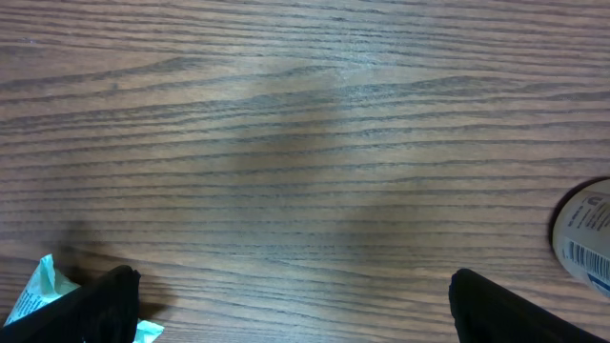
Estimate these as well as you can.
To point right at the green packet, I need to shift 14.3 centimeters left and 6.1 centimeters down.
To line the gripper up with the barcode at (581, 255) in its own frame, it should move 14.8 centimeters right and 3.8 centimeters down.
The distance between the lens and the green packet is 17.4 centimeters.
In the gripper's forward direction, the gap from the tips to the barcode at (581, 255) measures 5.8 centimeters.
